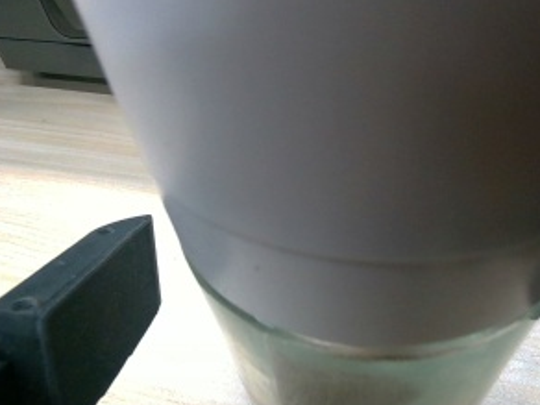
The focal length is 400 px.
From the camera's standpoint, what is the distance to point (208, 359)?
13.9cm

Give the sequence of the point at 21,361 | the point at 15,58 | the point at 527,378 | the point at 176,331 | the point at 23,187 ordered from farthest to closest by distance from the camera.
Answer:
the point at 15,58, the point at 23,187, the point at 176,331, the point at 527,378, the point at 21,361

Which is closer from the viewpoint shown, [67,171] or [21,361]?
[21,361]

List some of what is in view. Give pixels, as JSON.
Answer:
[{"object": "white cap", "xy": [381, 121]}]

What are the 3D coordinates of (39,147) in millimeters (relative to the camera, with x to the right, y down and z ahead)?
(-129, -31, 240)

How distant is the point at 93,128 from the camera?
0.249m

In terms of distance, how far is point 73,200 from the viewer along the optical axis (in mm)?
202

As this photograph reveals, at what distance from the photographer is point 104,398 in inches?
5.28

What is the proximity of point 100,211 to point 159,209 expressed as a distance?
2.7cm

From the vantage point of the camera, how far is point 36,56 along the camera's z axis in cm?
27.0

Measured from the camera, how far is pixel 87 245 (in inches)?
3.06

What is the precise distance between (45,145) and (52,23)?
0.239 feet

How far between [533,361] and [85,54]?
0.915 ft

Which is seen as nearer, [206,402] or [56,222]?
[206,402]

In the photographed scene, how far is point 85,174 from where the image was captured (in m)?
0.216

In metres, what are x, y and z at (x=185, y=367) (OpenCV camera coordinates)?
(-0.028, 0.055, 0.138)

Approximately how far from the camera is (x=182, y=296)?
0.158 meters

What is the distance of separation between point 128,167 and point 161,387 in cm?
12.0
